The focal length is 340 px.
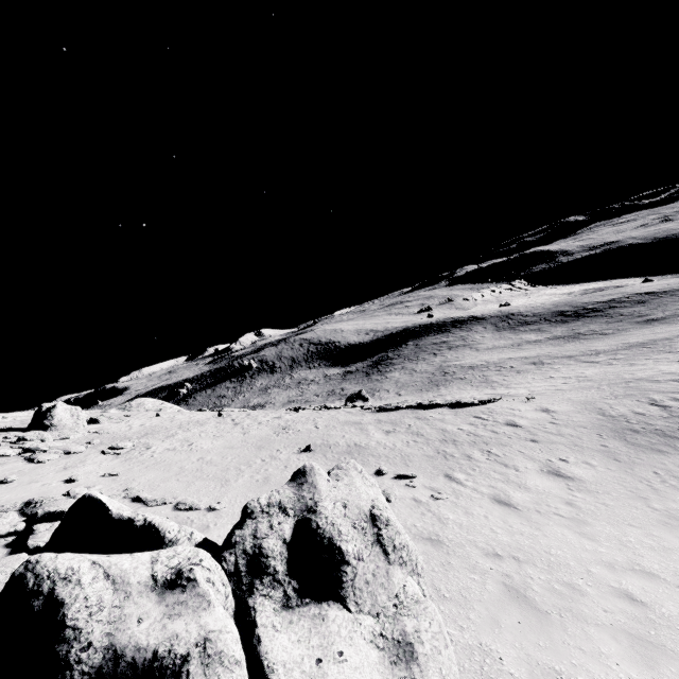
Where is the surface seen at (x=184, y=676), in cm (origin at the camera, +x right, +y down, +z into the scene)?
(-170, 368, 371)

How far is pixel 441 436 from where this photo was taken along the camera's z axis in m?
17.2

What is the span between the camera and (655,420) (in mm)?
15562

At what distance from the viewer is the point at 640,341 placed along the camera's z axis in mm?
39312

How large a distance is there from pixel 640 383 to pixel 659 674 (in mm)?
22367

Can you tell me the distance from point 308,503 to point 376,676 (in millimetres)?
2538

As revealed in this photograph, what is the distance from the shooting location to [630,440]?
14.1m

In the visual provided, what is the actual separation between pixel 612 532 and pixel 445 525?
4.16m

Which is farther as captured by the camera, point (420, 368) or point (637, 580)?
point (420, 368)

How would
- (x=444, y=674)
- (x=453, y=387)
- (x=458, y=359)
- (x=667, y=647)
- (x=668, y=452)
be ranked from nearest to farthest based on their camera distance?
1. (x=444, y=674)
2. (x=667, y=647)
3. (x=668, y=452)
4. (x=453, y=387)
5. (x=458, y=359)

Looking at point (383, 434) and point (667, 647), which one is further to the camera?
point (383, 434)

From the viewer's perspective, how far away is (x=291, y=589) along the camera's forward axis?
521 cm

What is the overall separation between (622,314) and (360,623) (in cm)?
7028

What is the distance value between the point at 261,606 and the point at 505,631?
164 inches

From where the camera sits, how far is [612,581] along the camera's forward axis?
22.7 ft

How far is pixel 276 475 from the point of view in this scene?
13.7 metres

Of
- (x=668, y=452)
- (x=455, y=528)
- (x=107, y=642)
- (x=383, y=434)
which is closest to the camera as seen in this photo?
(x=107, y=642)

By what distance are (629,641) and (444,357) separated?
5802 cm

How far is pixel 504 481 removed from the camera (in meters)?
12.1

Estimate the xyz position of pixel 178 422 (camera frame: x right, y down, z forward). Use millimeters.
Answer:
(-13419, 6953, 28344)

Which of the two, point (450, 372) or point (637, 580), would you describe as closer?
point (637, 580)

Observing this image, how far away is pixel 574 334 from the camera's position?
55.0 m

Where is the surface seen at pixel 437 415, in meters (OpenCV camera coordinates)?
(6.14, 4.74, 21.23)
